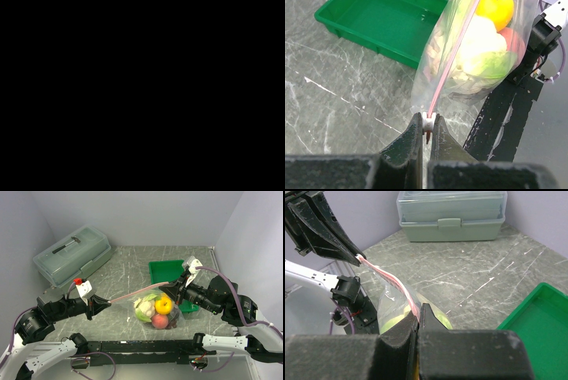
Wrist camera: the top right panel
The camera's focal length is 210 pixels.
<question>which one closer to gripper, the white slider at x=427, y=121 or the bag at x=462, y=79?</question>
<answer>the white slider</answer>
